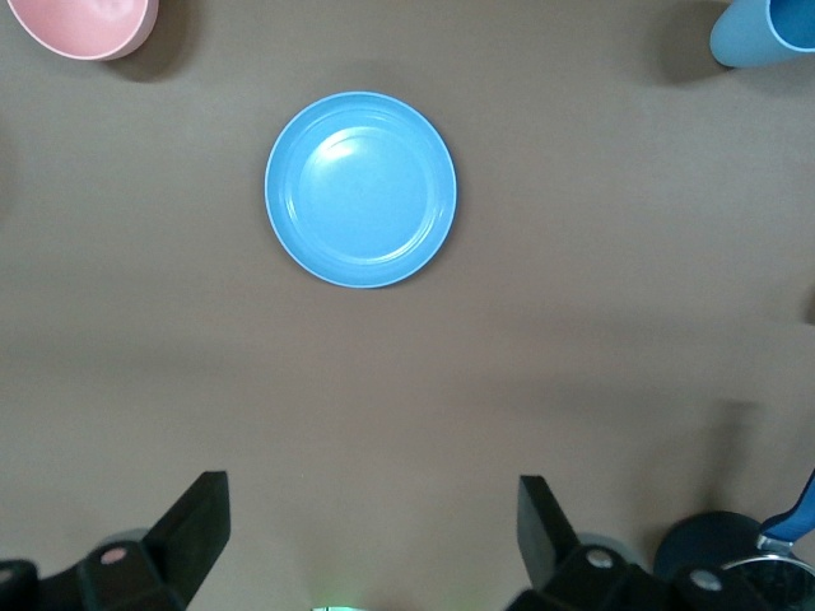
Give the two-axis move, ignoring depth, that centers the gripper on the blue plate at 361,175. No need to be exact.

Left by 0.04 m, then up by 0.16 m

Does the TCP fall short of the blue plate at 361,175 after 0.78 m along its heading? Return a boolean.

False

